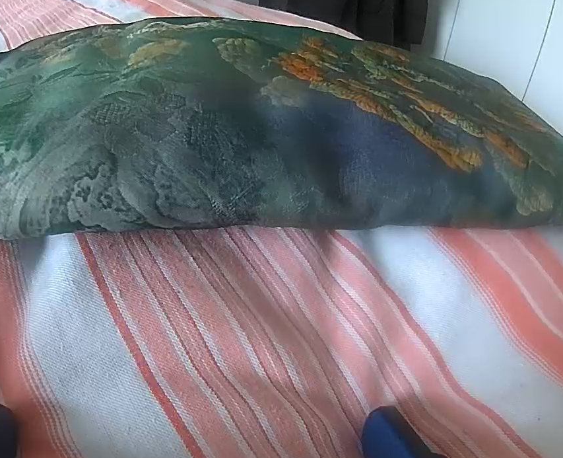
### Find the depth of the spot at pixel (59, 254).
12.1 centimeters

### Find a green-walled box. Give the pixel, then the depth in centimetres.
not in the image

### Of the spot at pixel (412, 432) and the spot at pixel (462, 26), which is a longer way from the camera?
the spot at pixel (462, 26)

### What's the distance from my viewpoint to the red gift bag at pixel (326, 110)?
not in view

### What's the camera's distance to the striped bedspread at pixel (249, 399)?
10.1 centimeters

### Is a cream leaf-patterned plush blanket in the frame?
nope

